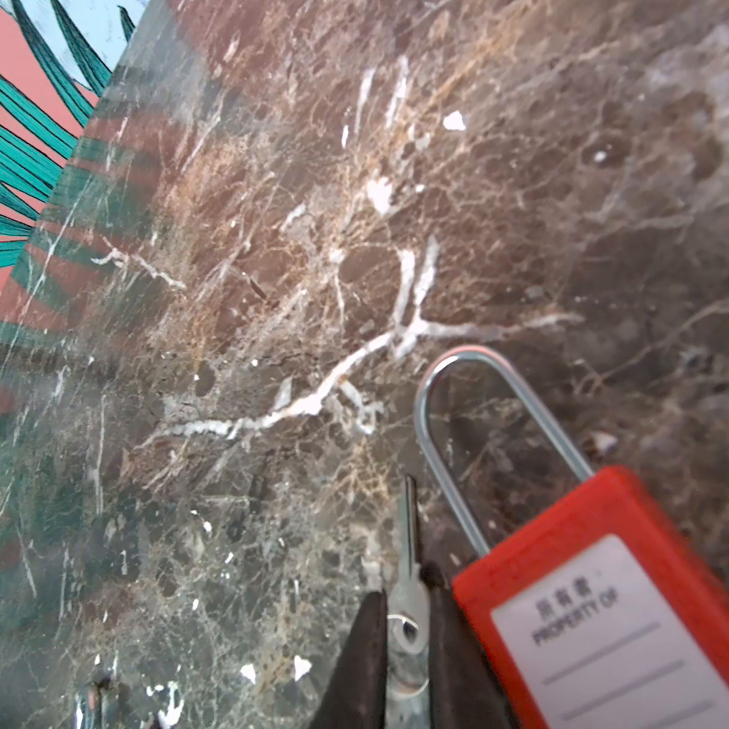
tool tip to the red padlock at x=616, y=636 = 4.8 centimetres
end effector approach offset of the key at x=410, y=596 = 0.8 centimetres
